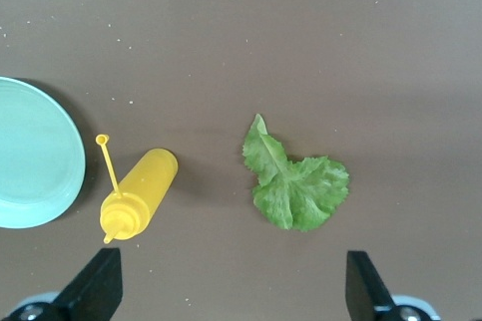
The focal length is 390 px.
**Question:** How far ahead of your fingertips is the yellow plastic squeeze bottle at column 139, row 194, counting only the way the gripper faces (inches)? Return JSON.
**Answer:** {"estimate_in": 8.2}

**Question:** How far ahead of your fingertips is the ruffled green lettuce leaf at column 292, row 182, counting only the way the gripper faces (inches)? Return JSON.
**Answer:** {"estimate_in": 13.1}

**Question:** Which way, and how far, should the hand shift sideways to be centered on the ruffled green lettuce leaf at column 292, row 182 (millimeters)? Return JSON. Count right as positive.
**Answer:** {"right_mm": 53}

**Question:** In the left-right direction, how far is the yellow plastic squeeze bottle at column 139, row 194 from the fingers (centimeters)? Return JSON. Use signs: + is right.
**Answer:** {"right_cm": -10.7}

